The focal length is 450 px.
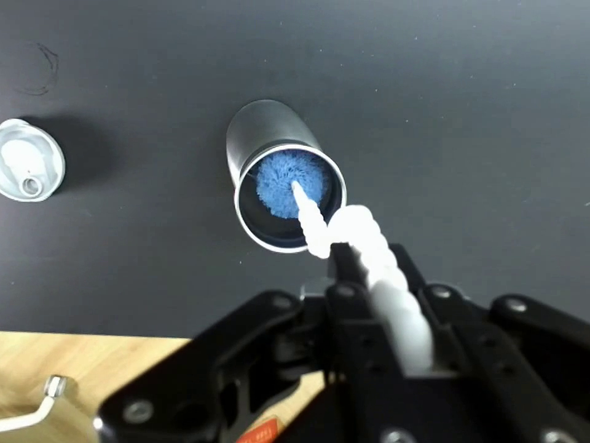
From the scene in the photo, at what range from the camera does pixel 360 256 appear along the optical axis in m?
0.156

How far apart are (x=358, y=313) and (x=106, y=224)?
0.527 metres

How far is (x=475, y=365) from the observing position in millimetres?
92

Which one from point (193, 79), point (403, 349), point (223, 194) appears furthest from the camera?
point (223, 194)

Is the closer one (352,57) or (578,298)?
(352,57)

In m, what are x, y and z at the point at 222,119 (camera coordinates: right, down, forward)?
(-0.087, -0.124, 0.543)

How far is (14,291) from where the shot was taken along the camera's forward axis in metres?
0.594

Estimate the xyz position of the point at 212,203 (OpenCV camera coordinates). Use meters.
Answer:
(-0.107, -0.024, 0.582)

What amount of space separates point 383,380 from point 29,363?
1.753 m

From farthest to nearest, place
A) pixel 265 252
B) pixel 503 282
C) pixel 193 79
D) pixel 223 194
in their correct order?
pixel 503 282 → pixel 265 252 → pixel 223 194 → pixel 193 79

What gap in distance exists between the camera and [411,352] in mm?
112

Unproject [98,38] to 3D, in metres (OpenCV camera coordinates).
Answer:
(-0.217, -0.202, 0.495)

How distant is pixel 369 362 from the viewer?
91mm

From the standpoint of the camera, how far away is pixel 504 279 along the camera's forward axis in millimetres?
686

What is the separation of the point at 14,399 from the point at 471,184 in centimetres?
168.0

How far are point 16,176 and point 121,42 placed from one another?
199 mm

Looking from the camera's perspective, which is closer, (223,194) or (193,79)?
(193,79)

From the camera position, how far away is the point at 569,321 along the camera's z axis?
0.115 metres

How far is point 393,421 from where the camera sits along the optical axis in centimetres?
7.3

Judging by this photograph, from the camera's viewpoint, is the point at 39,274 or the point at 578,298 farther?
the point at 578,298

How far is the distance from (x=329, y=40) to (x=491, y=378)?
499mm

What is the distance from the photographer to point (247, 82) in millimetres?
530

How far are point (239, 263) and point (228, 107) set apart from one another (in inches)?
8.30
